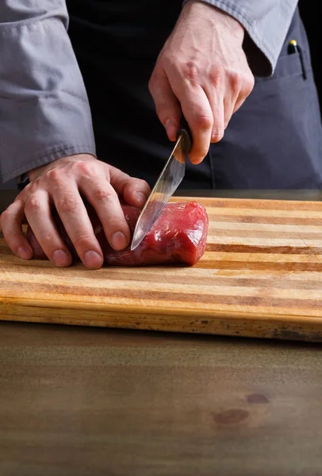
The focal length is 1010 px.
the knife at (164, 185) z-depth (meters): 1.028
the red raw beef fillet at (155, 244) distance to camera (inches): 38.4
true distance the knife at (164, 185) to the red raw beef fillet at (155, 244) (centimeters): 8.0
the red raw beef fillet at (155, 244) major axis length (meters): 0.170
